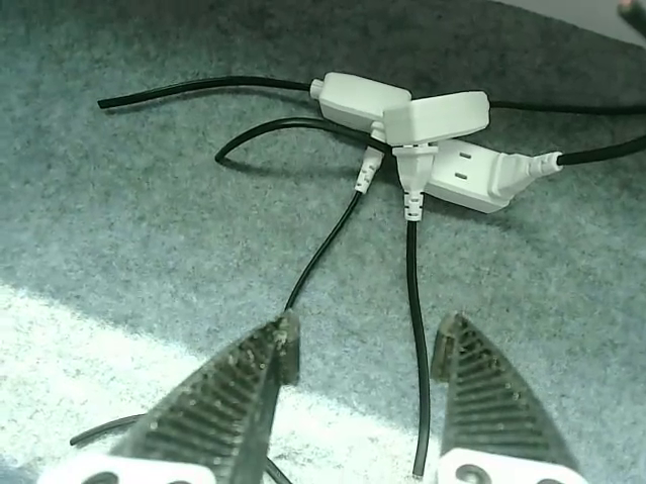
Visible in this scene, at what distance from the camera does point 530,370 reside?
9.54 inches

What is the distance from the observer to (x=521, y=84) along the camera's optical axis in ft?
0.902

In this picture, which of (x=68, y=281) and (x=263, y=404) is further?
(x=68, y=281)

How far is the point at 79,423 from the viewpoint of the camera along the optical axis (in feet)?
0.795

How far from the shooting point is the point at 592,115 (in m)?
0.271

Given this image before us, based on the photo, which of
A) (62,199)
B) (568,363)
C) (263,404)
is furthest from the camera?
(62,199)

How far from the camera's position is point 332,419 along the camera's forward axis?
0.240m

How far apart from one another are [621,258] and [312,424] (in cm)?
19.4

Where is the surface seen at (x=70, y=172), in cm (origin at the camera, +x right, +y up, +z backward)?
(-14.7, 4.1, -27.2)

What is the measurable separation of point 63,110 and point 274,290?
0.169m

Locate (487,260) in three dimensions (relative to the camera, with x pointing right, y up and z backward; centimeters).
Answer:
(9.3, -1.0, -25.5)

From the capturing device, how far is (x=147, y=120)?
0.910ft

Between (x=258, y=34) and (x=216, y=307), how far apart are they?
0.556 ft

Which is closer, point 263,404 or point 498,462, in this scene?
point 498,462

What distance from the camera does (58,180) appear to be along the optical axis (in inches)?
10.67

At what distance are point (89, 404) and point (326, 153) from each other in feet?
0.616

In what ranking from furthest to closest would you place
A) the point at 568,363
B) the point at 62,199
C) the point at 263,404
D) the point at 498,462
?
the point at 62,199, the point at 568,363, the point at 263,404, the point at 498,462

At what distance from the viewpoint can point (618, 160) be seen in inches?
10.44

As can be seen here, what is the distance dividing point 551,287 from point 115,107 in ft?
0.901

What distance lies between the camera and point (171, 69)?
0.930ft

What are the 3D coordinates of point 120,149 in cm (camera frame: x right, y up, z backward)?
(-11.9, 5.5, -27.4)

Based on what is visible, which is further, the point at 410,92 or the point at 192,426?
the point at 410,92

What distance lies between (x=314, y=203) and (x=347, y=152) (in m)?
0.037
